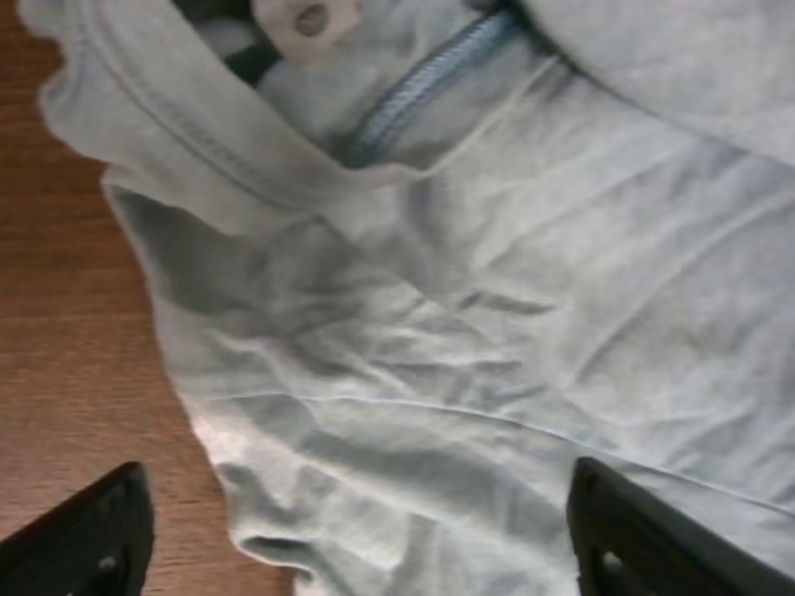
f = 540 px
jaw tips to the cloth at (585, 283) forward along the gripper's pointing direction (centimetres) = 5.9
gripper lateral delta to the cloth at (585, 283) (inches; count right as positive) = +2.3
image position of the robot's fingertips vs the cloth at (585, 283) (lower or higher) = lower
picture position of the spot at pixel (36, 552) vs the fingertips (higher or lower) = lower
